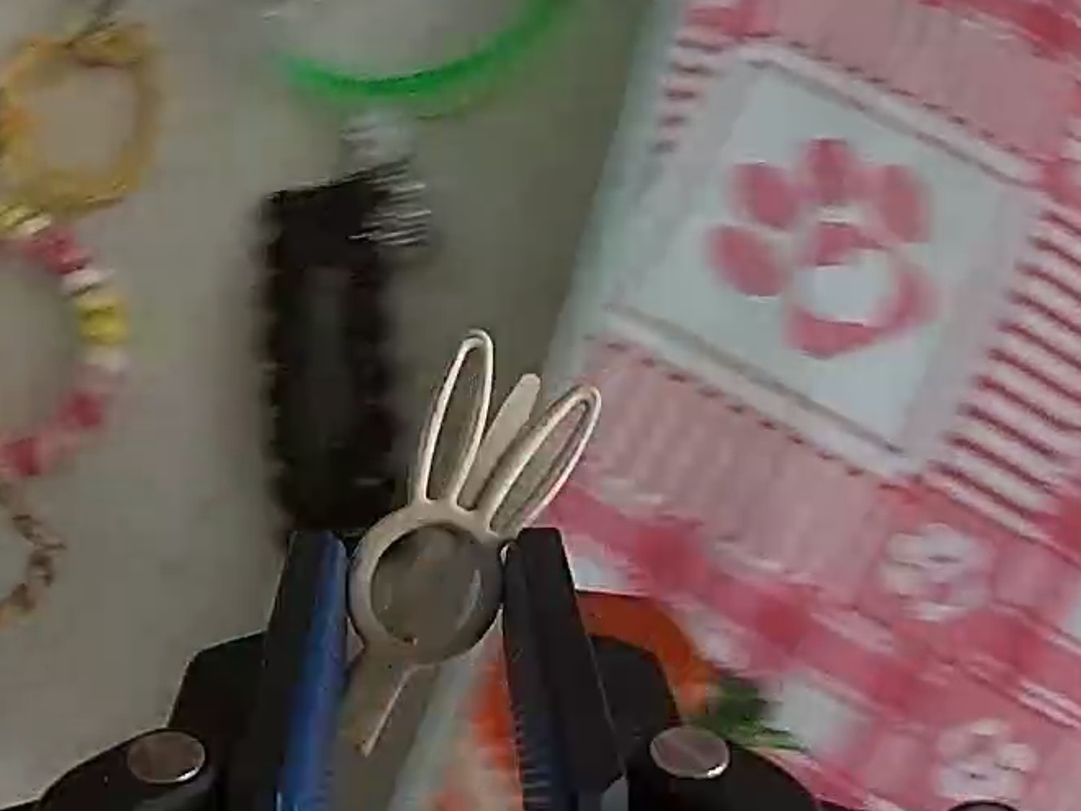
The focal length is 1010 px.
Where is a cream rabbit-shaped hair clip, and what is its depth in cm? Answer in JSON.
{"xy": [511, 462], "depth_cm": 12.6}
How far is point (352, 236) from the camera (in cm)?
21.2
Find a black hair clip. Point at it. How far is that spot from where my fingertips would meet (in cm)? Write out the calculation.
Where the fingertips would meet: pixel (425, 589), depth ≈ 12.9 cm
Black hair clip: pixel (330, 357), depth ≈ 20.6 cm
Forward = object depth - fingertip depth = 20.6 - 12.9 = 7.7 cm
Right of the fingertips ≈ -1.9 cm
Down from the fingertips ≈ -2.7 cm
Distance = √(forward² + right² + down²) = √(7.7² + (-1.9)² + (-2.7)²) = 8.4 cm
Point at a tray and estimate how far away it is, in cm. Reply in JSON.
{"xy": [166, 521], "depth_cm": 21.4}
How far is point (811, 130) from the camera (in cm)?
19.9
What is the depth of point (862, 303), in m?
0.188
